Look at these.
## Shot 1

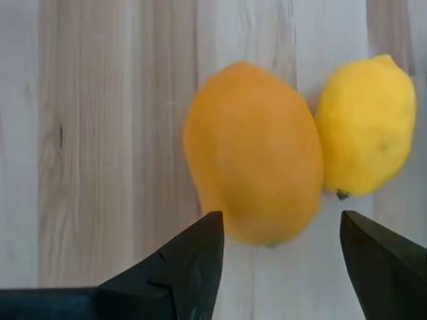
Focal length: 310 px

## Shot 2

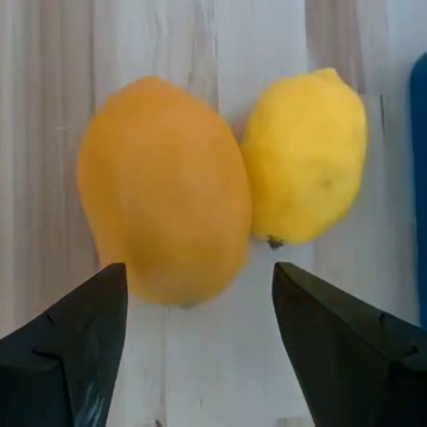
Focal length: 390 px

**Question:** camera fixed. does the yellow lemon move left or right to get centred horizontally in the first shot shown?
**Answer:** Left.

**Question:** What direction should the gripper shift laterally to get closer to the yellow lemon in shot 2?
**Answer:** Right.

